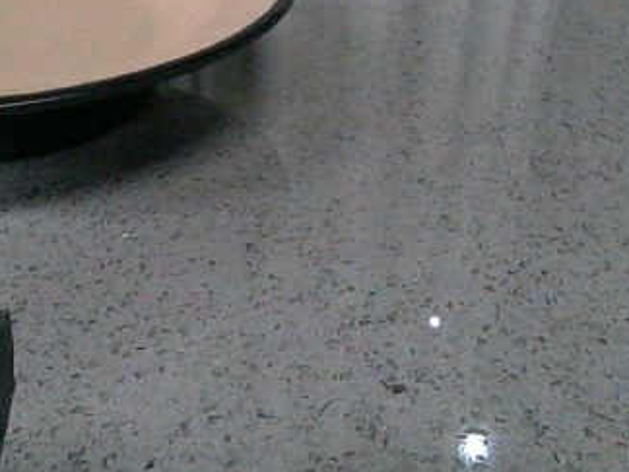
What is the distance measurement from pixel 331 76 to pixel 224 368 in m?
0.169

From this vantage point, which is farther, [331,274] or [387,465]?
[331,274]

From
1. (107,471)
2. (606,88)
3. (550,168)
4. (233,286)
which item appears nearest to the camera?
(107,471)

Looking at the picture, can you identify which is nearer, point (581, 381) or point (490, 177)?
point (581, 381)

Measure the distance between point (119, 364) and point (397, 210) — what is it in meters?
0.099

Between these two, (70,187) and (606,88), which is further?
(606,88)

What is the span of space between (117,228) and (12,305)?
0.134ft

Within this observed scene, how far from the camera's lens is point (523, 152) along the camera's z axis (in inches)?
10.68

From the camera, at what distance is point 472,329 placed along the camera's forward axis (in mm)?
196

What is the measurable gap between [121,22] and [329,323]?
0.573 feet

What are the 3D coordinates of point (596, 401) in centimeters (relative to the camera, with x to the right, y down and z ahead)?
(6.2, 3.6, 18.0)

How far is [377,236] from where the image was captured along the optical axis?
0.226 metres

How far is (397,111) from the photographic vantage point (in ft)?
0.965

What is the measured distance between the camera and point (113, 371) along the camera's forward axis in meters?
0.176

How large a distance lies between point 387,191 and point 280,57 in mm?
110

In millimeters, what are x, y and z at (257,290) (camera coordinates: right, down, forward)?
(-15, 14, 203)

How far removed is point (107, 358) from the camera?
17.9cm

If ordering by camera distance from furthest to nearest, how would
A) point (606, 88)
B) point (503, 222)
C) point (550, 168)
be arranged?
point (606, 88) → point (550, 168) → point (503, 222)

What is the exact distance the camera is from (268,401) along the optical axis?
0.172m

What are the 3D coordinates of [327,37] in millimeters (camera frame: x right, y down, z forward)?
(6, -91, 349)

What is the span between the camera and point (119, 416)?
166 millimetres

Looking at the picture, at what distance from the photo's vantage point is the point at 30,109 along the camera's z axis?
0.203 m
